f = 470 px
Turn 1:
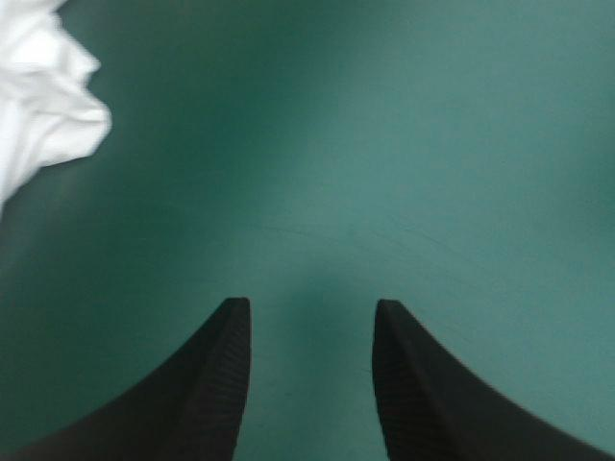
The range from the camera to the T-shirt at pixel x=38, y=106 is 0.349 meters.
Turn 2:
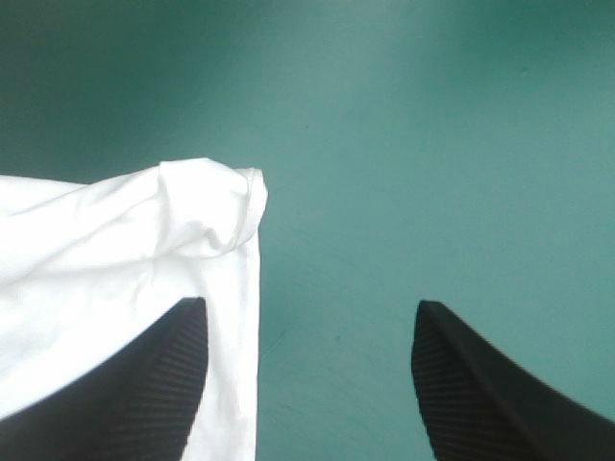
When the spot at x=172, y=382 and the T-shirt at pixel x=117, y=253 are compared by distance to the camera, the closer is the spot at x=172, y=382.
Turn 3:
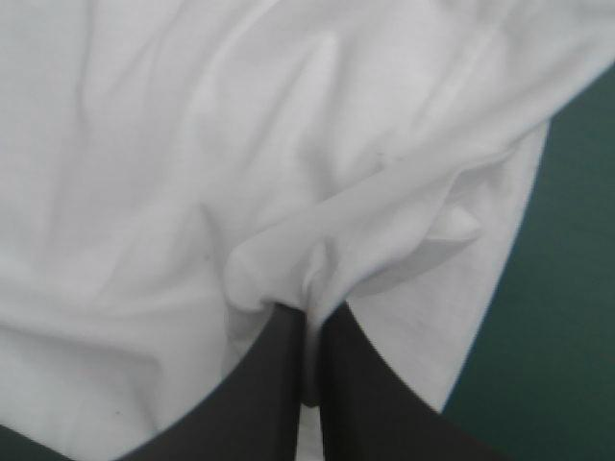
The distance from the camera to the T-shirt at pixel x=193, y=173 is 0.179 meters.
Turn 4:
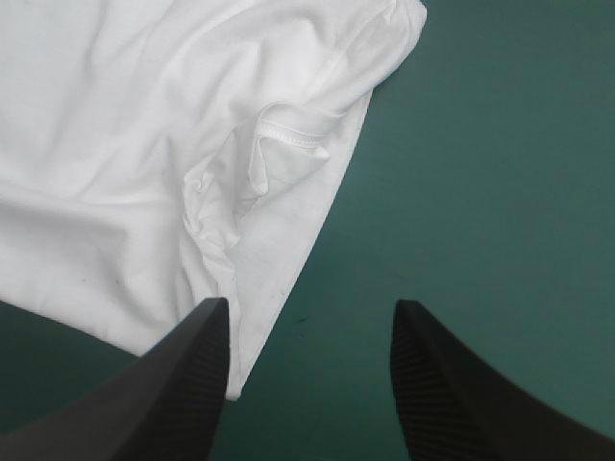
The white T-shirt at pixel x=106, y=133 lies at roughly 0.284 meters from the camera.
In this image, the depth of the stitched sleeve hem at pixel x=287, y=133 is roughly 0.271 meters.
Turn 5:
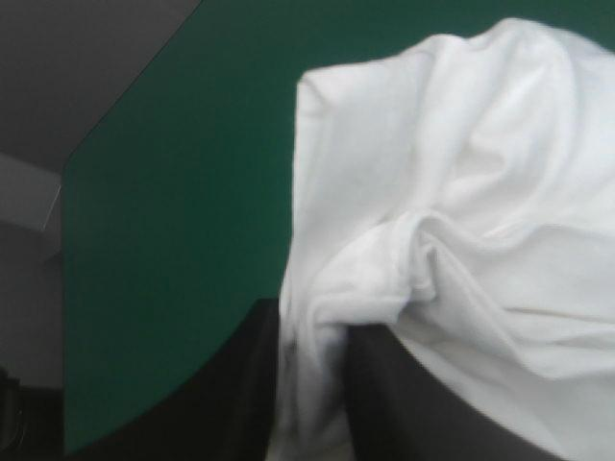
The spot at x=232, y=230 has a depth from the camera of 0.335 meters.
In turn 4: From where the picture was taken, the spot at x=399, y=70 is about 0.304 meters away.
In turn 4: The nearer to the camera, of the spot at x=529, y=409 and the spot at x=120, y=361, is the spot at x=529, y=409.
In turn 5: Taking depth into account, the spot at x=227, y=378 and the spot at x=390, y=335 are 0.035 meters apart.
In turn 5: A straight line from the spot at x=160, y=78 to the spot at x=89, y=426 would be 0.320 meters long.
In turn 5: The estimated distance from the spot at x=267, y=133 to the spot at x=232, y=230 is 0.076 meters.
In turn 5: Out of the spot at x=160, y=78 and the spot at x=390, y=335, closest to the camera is the spot at x=390, y=335.
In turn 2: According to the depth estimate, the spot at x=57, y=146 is 0.294 meters from the camera.
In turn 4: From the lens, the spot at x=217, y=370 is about 0.107 meters away.
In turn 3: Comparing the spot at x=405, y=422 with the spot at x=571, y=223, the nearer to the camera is the spot at x=405, y=422.
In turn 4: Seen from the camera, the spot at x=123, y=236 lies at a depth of 0.280 meters.
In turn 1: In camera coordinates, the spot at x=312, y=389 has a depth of 0.323 meters.
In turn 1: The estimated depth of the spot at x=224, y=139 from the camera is 0.352 meters.
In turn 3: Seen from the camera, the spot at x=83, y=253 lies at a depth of 0.192 meters.
